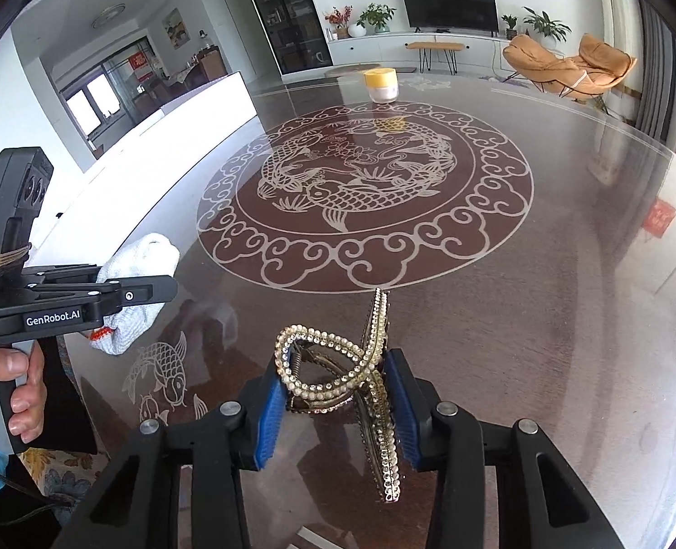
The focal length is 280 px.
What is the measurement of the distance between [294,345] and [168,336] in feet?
0.446

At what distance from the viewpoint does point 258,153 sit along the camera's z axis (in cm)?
33.4

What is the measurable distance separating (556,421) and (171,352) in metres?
0.249

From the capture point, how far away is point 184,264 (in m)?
0.232

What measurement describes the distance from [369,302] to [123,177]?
1.203 ft

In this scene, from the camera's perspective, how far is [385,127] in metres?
0.297

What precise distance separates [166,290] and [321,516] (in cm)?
16.6

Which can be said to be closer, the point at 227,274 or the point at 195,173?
the point at 227,274

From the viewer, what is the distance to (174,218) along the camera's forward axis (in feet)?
0.962

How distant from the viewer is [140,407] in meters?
0.151

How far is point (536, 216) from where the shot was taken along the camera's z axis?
0.559 feet

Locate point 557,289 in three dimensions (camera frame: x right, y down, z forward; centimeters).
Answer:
(13.7, 0.8, 13.3)

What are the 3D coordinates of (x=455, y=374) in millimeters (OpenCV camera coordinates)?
(59, 50, 125)

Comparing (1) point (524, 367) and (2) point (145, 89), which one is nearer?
(1) point (524, 367)

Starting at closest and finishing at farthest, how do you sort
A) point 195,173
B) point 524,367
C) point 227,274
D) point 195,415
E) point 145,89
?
point 524,367
point 195,415
point 227,274
point 195,173
point 145,89

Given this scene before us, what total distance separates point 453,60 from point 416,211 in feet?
8.971

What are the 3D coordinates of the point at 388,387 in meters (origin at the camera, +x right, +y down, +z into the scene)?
(0.020, 0.044, 0.102)

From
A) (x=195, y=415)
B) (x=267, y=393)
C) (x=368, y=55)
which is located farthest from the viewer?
(x=368, y=55)

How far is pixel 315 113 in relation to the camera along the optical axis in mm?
383

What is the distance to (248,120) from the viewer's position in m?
0.455

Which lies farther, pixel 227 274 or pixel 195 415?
pixel 227 274

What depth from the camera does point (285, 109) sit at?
1.443 ft

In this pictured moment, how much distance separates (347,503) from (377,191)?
218 millimetres
